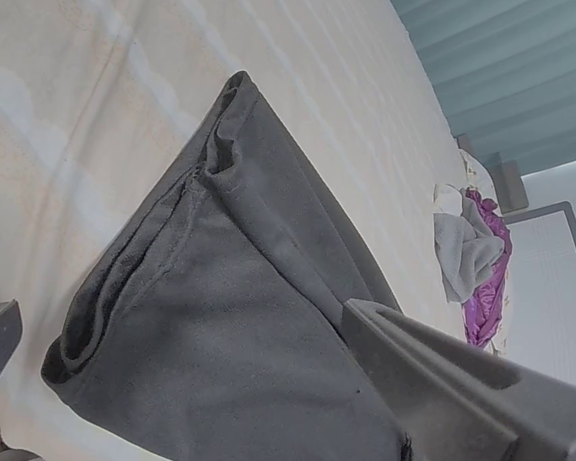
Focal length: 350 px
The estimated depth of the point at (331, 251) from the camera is 27.1 cm.
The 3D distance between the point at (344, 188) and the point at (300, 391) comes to 19.5 cm.
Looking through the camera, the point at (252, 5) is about 26.5 cm away.
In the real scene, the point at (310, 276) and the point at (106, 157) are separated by 15.3 cm, point to point.
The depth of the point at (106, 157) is 13.9 cm.
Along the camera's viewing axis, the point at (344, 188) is 35.2 cm out.
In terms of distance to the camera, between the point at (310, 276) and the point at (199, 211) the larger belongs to the point at (310, 276).
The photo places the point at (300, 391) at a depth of 22.6 cm.
